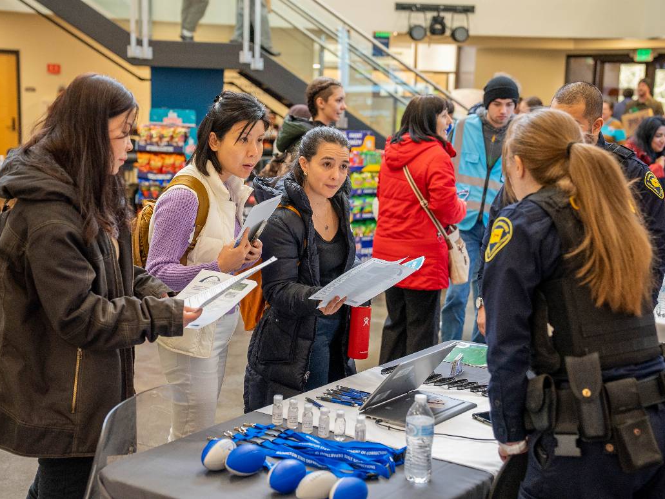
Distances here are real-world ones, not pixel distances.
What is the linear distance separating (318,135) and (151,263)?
78 cm

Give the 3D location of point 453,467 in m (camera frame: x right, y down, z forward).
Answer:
(0.30, 0.54, 1.96)

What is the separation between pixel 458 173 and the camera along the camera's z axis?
5.18m

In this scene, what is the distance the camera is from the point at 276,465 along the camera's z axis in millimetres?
1769

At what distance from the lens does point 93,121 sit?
78.4 inches

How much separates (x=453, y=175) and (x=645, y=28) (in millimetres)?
11880

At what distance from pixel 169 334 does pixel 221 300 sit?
283 millimetres

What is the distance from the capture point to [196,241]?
2.74 m

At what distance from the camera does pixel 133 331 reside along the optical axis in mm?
2006

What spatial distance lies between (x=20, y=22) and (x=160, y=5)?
6.04 metres

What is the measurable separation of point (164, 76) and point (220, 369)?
644 cm

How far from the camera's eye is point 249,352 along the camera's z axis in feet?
9.67

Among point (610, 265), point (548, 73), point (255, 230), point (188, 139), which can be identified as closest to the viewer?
point (610, 265)

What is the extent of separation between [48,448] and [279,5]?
7.93 metres

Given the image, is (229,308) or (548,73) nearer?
(229,308)

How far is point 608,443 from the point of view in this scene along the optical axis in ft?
5.85

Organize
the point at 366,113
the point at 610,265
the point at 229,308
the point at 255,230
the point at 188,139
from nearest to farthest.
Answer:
the point at 610,265 < the point at 229,308 < the point at 255,230 < the point at 188,139 < the point at 366,113

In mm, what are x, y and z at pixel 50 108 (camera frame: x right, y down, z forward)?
(-736, -369, 2055)

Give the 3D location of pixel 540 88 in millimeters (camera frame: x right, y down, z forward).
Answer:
(4461, -3439, 16926)

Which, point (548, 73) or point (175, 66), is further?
point (548, 73)

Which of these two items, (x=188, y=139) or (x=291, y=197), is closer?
(x=291, y=197)

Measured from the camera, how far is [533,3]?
46.8ft

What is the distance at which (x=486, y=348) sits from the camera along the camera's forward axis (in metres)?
2.99
